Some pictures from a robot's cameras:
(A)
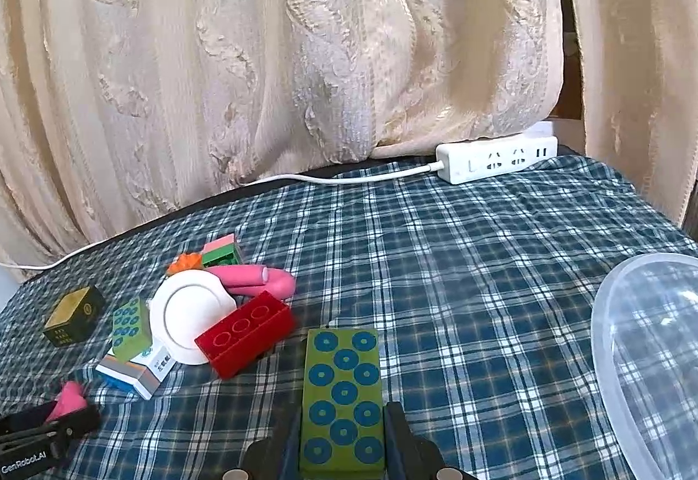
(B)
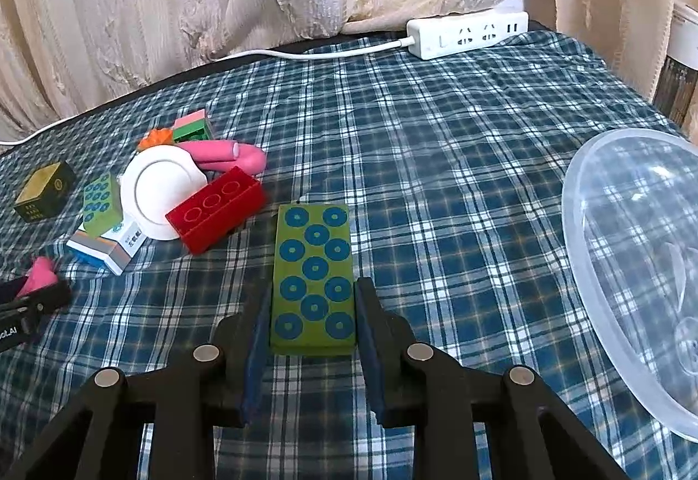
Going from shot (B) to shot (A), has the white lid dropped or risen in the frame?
dropped
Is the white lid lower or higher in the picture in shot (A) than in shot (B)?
lower
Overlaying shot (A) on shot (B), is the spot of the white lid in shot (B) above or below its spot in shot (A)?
above
